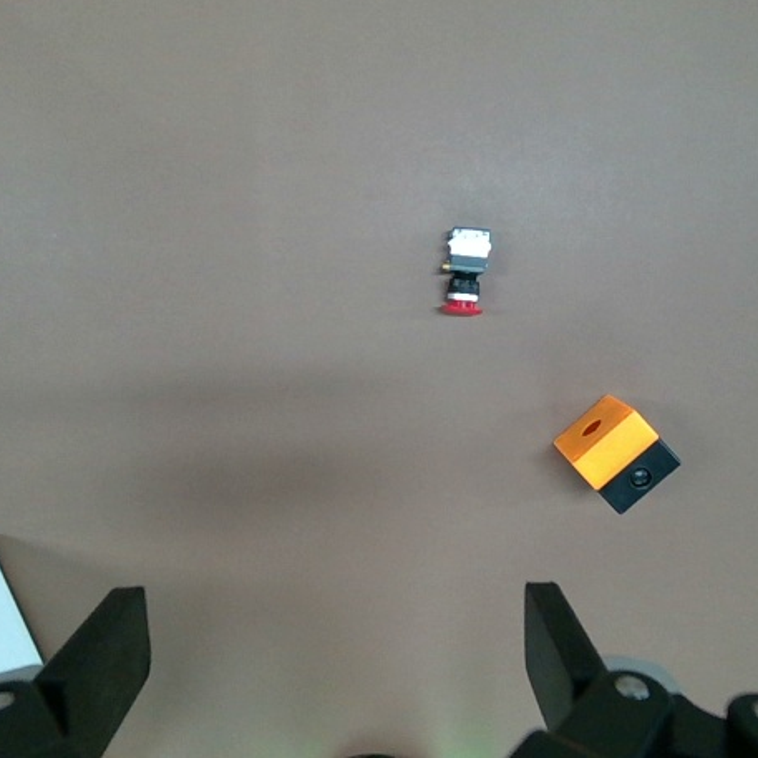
finger-to-orange block at column 611, row 450 gap: 44 cm
